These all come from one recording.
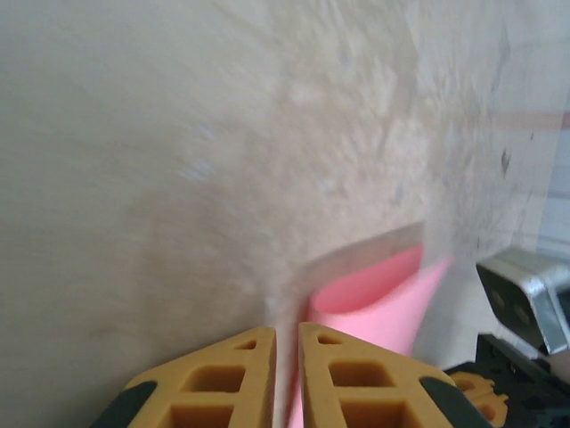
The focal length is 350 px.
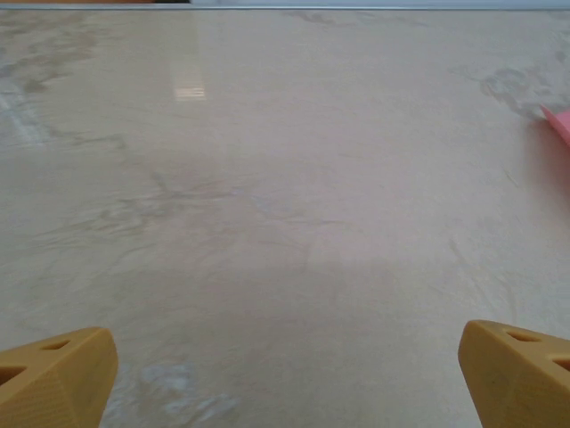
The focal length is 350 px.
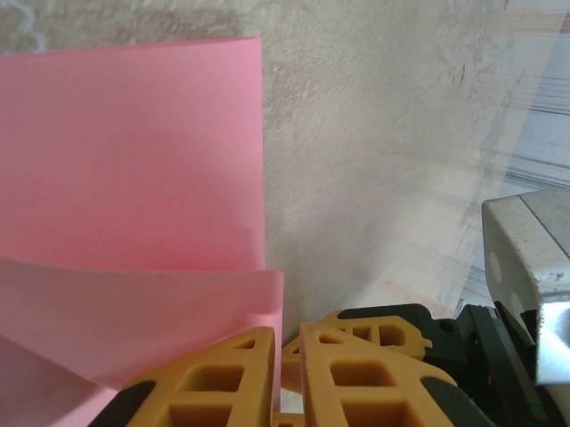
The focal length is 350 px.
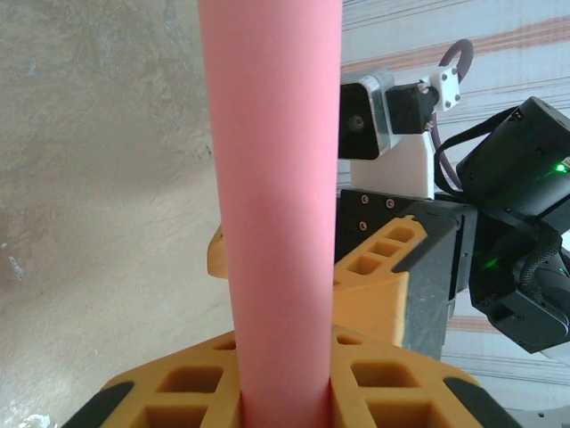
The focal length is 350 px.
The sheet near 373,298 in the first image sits 144 mm from the camera.
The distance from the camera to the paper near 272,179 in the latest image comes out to 49 mm.
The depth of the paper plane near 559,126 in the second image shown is 241 mm.
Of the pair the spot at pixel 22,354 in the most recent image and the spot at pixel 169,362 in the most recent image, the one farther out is the spot at pixel 22,354 in the most recent image.
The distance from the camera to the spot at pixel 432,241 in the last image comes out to 131 mm.
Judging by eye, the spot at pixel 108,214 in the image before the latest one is 69 mm from the camera.
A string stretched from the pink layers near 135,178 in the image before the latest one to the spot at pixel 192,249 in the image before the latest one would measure 25 mm.
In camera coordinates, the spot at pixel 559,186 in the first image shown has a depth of 546 mm.
